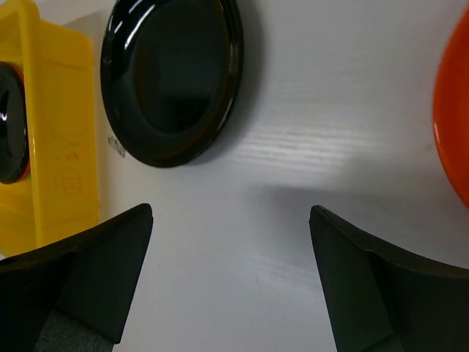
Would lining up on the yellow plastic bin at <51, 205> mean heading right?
No.
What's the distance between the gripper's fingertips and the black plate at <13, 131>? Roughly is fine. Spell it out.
Thirty-three centimetres.
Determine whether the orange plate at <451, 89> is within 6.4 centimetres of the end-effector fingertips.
No.
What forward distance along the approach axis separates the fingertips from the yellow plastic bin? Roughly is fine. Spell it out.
Six centimetres.
